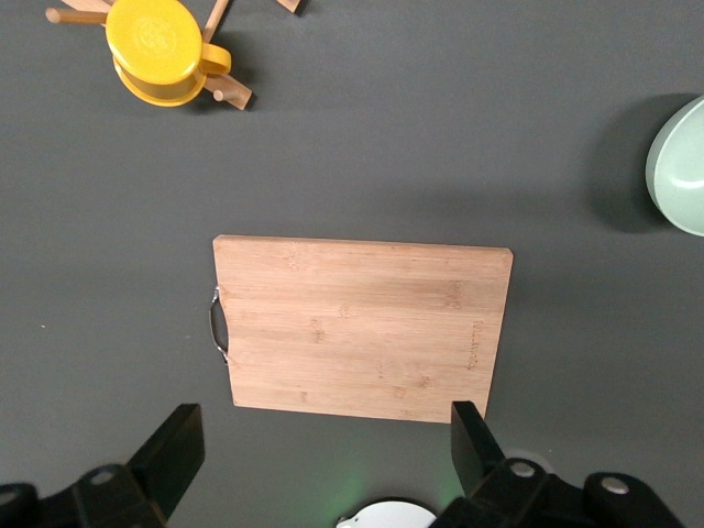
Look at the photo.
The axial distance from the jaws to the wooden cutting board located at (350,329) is 33.8 cm.
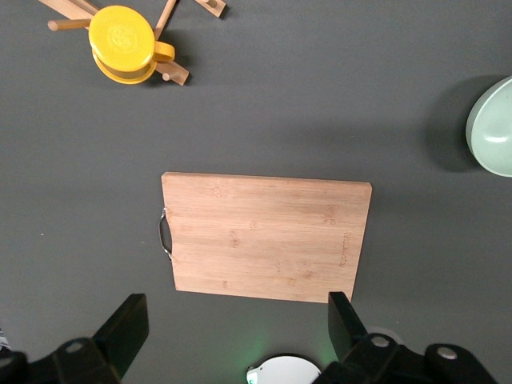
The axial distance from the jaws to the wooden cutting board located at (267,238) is 35.5 cm.
